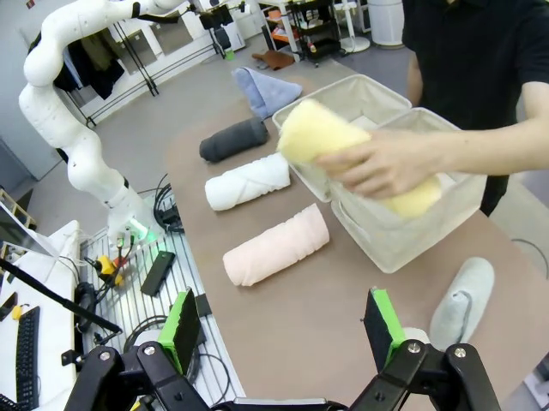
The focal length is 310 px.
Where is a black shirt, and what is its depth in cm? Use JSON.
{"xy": [479, 49], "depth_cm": 47.4}
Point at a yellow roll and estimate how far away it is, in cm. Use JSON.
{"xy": [321, 128], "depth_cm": 36.1}
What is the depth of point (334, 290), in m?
0.572
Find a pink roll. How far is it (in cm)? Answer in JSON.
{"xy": [286, 243], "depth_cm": 59.1}
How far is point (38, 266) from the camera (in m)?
1.028
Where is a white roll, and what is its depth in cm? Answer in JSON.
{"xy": [241, 184], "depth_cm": 73.3}
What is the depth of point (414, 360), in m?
0.086
